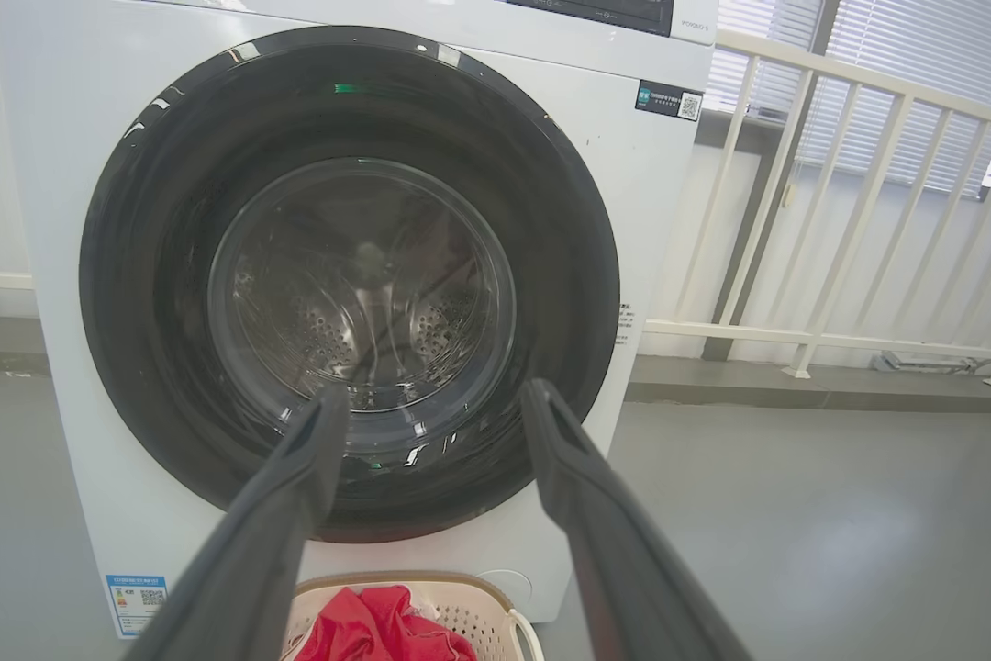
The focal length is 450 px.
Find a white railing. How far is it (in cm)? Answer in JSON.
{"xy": [759, 49], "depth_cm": 124.1}
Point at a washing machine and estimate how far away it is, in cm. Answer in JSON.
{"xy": [350, 184], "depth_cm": 42.0}
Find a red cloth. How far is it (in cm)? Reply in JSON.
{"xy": [367, 627], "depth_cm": 47.5}
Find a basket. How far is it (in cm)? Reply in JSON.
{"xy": [477, 613], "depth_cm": 57.0}
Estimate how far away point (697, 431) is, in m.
1.41
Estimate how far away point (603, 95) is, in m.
0.41
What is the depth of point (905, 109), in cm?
135.0
